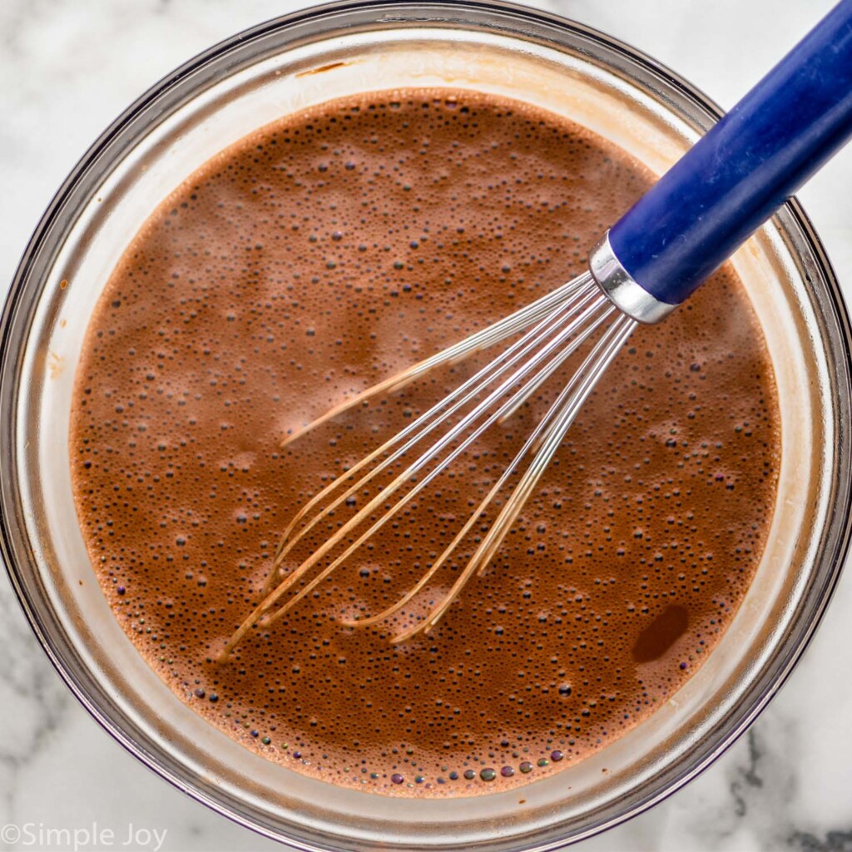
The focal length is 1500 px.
Q1. What's the actual width across the liquid chocolate? Use cm.
A1. 19.3

Q2. What's the z-distance of the liquid chocolate from the camera? Use cm.
A2. 40.5

